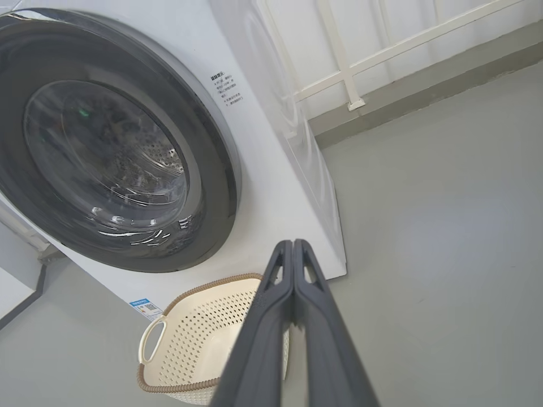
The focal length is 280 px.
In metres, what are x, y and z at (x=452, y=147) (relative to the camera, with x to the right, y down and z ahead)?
(0.550, -0.170, 0.811)

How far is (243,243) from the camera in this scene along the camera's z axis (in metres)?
0.58

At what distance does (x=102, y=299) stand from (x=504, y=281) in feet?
4.27

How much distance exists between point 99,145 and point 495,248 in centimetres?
78.1

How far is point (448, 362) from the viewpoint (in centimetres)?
40.9

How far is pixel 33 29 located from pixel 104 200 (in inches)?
13.36

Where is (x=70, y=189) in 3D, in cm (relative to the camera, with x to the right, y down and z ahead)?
(-39.9, -2.9, 56.3)

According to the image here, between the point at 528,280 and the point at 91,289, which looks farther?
the point at 91,289

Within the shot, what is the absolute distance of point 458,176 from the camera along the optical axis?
70.6 centimetres

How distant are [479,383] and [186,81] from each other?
583 millimetres

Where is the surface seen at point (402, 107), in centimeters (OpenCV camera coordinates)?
(54.0, -39.5, 111.4)

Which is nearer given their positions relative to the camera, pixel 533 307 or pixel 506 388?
pixel 506 388

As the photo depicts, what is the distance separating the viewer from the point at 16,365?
42.19 inches

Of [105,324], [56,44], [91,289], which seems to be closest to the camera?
[56,44]

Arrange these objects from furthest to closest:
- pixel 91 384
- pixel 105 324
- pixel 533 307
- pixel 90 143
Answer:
pixel 105 324, pixel 91 384, pixel 90 143, pixel 533 307

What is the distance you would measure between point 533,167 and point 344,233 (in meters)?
0.47

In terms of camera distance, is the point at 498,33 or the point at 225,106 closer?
the point at 225,106

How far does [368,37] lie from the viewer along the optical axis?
1080 mm

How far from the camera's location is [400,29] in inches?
41.62

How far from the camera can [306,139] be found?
67.9 centimetres

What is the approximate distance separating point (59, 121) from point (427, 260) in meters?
0.75

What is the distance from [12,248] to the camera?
1.60m

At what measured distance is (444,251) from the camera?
0.56m
